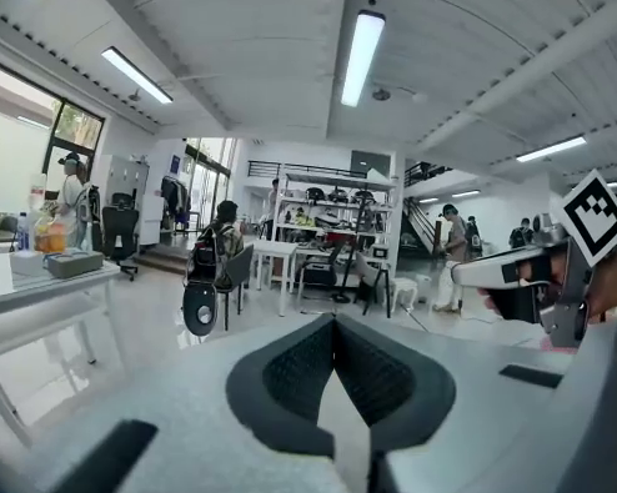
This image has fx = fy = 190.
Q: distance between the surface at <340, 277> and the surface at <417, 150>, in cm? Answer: about 288.4 centimetres
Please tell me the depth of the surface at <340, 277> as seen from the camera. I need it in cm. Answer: about 311.1 centimetres
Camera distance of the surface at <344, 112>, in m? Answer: about 2.495 metres
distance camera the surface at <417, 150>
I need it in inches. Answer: about 118.6 inches
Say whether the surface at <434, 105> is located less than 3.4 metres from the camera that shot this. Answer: yes
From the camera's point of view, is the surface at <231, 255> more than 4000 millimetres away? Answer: no
